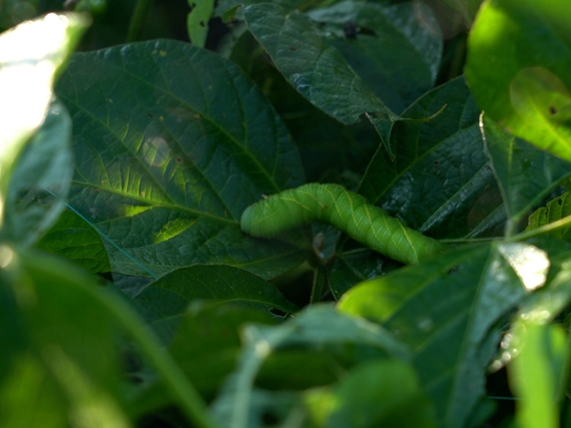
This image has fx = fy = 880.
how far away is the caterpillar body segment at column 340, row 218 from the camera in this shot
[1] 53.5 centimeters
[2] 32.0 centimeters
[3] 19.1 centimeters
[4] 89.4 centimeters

[2]

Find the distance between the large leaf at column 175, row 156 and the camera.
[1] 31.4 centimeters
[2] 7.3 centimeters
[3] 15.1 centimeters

[1]

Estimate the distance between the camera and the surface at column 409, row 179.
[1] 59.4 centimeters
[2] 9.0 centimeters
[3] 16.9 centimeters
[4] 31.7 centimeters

[4]

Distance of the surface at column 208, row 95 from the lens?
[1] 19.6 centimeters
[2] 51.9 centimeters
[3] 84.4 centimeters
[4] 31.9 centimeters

[4]

